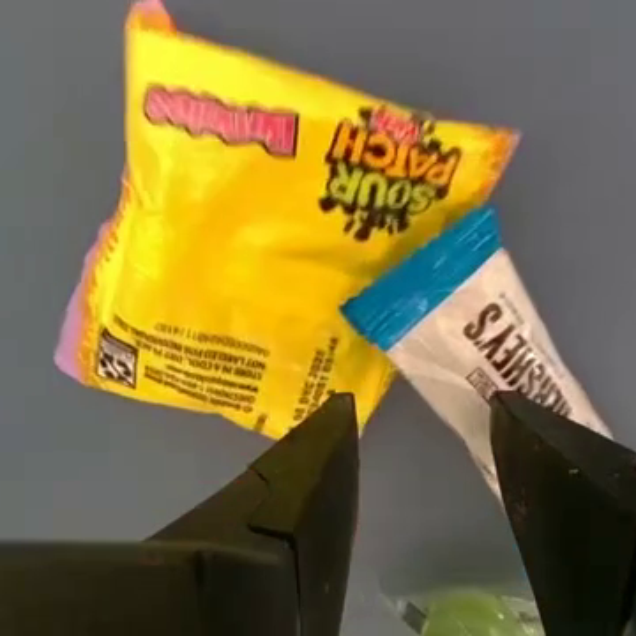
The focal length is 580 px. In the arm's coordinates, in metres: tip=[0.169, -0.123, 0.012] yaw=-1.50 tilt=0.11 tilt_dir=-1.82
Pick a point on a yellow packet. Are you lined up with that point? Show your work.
Yellow packet: at (276, 248)
Where the gripper would land: (420, 420)
Gap right in the picture ≈ -0.026 m
Gap up in the picture ≈ 0.033 m
Picture right, in the arm's axes = (cos(yaw), sin(yaw)) = (cos(-1.50), sin(-1.50)) = (0.071, -0.997)
Picture up, in the arm's axes = (-sin(yaw), cos(yaw)) = (0.997, 0.071)
Move = gap right × picture right + gap up × picture up = -0.026 × (0.071, -0.997) + 0.033 × (0.997, 0.071) = (0.031, 0.028) m
Goal = tip + move = (0.169, -0.123) + (0.031, 0.028) = (0.200, -0.095) m
Length of the move = √(0.031² + 0.028²) = 0.042 m
Lined up (within 0.02 m)? 0.042 ≥ 0.02, so no
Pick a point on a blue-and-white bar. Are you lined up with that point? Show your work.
Blue-and-white bar: at (497, 363)
Where the gripper would land: (420, 420)
Gap right in the picture ≈ 0.015 m
Gap up in the picture ≈ 0.011 m
Picture right, in the arm's axes = (cos(yaw), sin(yaw)) = (cos(-1.50), sin(-1.50)) = (0.071, -0.997)
Picture up, in the arm's axes = (-sin(yaw), cos(yaw)) = (0.997, 0.071)
Move = gap right × picture right + gap up × picture up = 0.015 × (0.071, -0.997) + 0.011 × (0.997, 0.071) = (0.012, -0.014) m
Goal = tip + move = (0.169, -0.123) + (0.012, -0.014) = (0.181, -0.137) m
Length of the move = √(0.012² + (-0.014)²) = 0.018 m
Lined up (within 0.02 m)? 0.018 < 0.02, so yes
